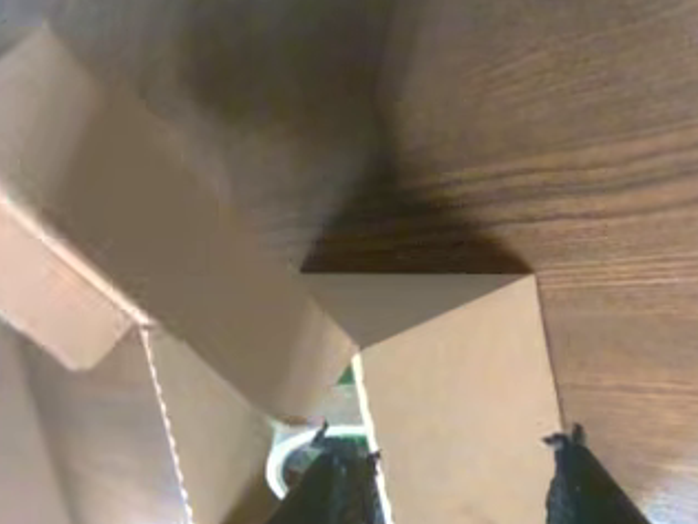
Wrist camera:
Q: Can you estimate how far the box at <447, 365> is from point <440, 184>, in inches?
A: 4.0 in
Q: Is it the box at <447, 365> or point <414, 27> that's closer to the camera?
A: The box at <447, 365>
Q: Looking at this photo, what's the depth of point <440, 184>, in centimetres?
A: 33.9 cm
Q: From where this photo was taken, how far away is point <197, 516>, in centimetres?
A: 42.2 cm
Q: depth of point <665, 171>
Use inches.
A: 9.6 in
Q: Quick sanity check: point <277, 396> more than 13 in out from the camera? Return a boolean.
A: False
